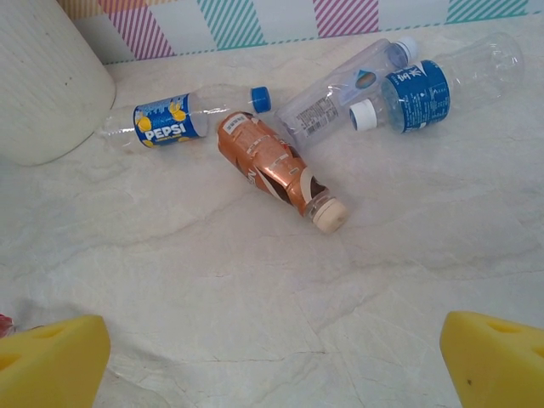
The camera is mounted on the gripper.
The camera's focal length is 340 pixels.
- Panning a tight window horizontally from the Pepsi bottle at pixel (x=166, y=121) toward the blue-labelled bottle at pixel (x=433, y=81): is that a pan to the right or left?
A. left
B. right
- B
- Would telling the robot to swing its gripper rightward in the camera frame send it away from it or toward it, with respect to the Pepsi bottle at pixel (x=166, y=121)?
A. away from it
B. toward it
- A
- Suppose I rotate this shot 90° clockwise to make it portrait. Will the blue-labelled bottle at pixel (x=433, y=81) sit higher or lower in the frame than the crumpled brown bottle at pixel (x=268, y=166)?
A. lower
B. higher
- A
